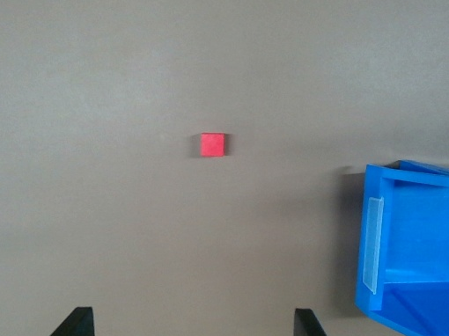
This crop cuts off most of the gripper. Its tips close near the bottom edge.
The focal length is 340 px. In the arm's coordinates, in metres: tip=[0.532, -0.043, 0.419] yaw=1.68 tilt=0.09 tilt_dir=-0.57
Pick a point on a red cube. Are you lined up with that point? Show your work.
Red cube: pixel (213, 144)
Spot straight below the gripper: (221, 199)
Offset right in the image ~ -0.010 m
Offset up in the image ~ 0.092 m
Image right, in the arm's axes = (cos(yaw), sin(yaw)) = (cos(1.68), sin(1.68)) = (-0.109, 0.994)
Image up, in the arm's axes = (-sin(yaw), cos(yaw)) = (-0.994, -0.109)
Move = offset right * image right + offset up * image up = -0.010 * (-0.109, 0.994) + 0.092 * (-0.994, -0.109) = (-0.090, -0.020) m
New position = tip + move = (0.532, -0.043) + (-0.090, -0.020) = (0.442, -0.063) m
Length of the move = sqrt((-0.090)**2 + (-0.020)**2) = 0.092 m
Lined up (within 0.02 m)? 0.092 >= 0.02, so no
